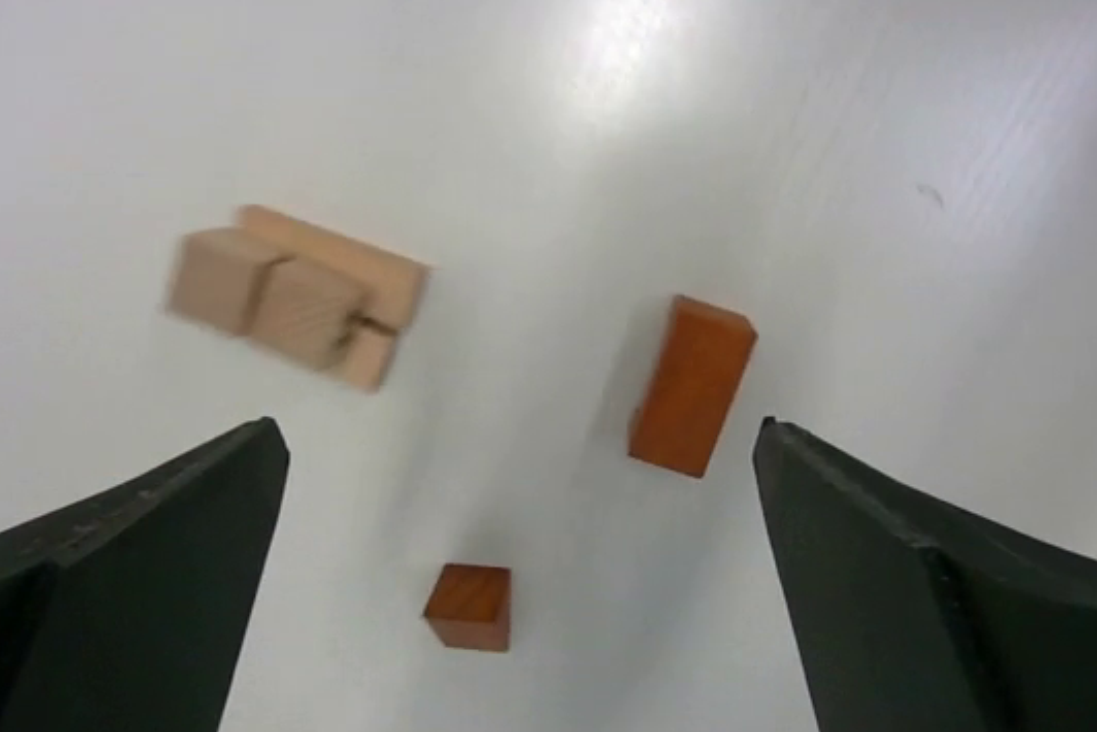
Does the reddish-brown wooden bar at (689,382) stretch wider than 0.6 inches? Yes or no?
yes
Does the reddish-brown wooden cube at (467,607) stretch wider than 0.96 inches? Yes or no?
yes
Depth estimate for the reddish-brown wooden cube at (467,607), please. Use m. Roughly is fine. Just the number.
0.33
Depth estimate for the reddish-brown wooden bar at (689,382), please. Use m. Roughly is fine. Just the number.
0.30
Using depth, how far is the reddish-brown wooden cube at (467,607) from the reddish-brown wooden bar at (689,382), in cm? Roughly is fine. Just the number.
13
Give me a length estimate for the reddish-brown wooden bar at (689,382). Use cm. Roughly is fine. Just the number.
6
